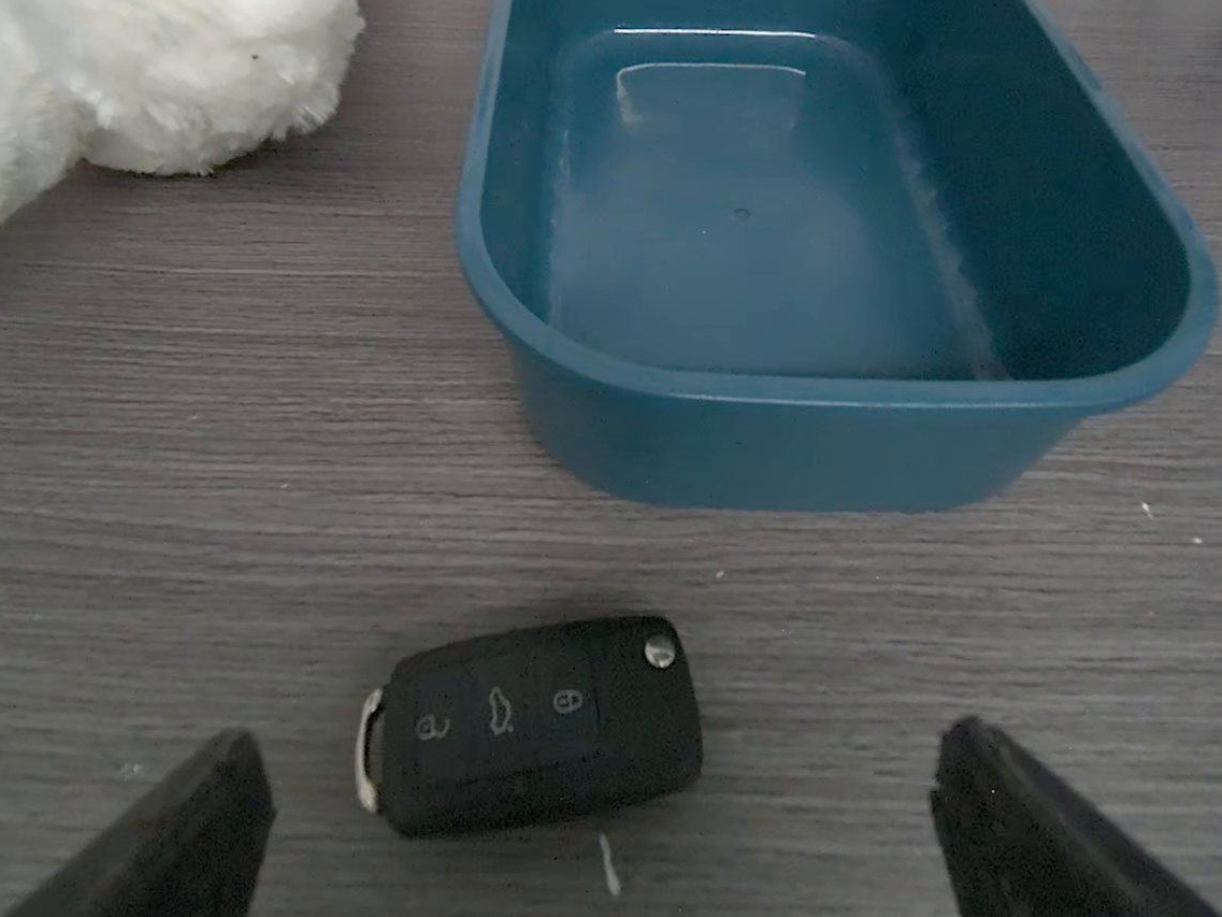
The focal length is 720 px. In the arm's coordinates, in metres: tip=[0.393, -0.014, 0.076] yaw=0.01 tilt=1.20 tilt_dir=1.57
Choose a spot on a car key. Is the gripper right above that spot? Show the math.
Car key: pixel (533, 726)
Where the gripper would land: (583, 869)
Error right in the picture: about -0.011 m
Error up in the picture: about 0.020 m
Picture right, in the arm's axes = (cos(yaw), sin(yaw)) = (cos(0.01), sin(0.01)) = (1.000, 0.010)
Picture up, in the arm's axes = (-sin(yaw), cos(yaw)) = (-0.010, 1.000)
Move = error right * picture right + error up * picture up = -0.011 * (1.000, 0.010) + 0.020 * (-0.010, 1.000) = (-0.011, 0.020) m
Target = tip + move = (0.393, -0.014) + (-0.011, 0.020) = (0.382, 0.006) m
Length of the move = sqrt((-0.011)^2 + 0.020^2) = 0.023 m
Lined up (within 0.02 m)? 0.023 >= 0.02, so no
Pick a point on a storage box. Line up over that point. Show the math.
Storage box: pixel (793, 435)
Where the gripper would land: (583, 869)
Error right in the picture: about 0.043 m
Error up in the picture: about 0.065 m
Picture right, in the arm's axes = (cos(yaw), sin(yaw)) = (cos(0.01), sin(0.01)) = (1.000, 0.010)
Picture up, in the arm's axes = (-sin(yaw), cos(yaw)) = (-0.010, 1.000)
Move = error right * picture right + error up * picture up = 0.043 * (1.000, 0.010) + 0.065 * (-0.010, 1.000) = (0.042, 0.065) m
Target = tip + move = (0.393, -0.014) + (0.042, 0.065) = (0.435, 0.051) m
Length of the move = sqrt(0.042^2 + 0.065^2) = 0.077 m
Lined up before the move (within 0.02 m)? 0.077 >= 0.02, so no
